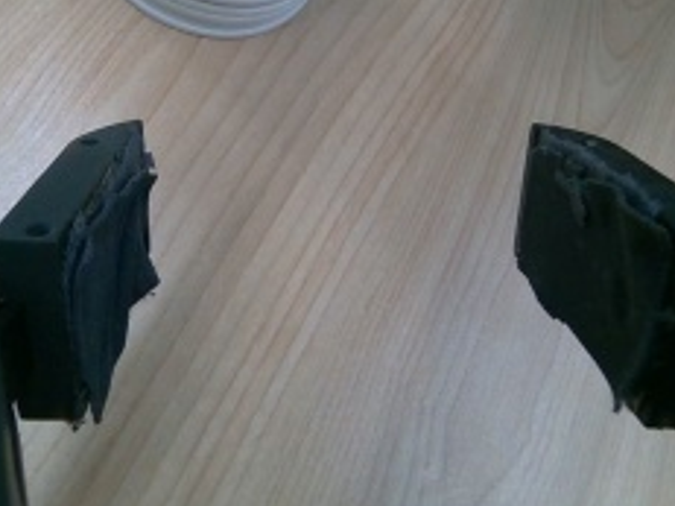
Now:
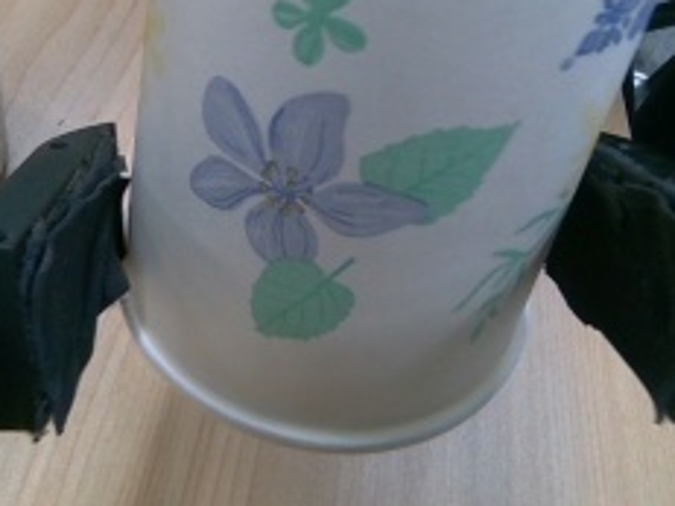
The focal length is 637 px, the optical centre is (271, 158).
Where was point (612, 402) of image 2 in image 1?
out of view
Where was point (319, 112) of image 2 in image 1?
out of view
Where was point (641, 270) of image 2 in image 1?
on the gripper
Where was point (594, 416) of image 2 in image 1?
out of view
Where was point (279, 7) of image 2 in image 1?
out of view
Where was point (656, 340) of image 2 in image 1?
on the gripper
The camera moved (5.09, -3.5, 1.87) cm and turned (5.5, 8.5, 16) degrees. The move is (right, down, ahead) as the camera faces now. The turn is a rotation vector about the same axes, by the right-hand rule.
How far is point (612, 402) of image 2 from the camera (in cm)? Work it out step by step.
Same point in image 1: out of view, so can't triangulate
Estimated depth ≈ 20.1 cm
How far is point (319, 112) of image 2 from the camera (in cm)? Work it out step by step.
Same point in image 1: out of view, so can't triangulate
Estimated depth ≈ 6.3 cm
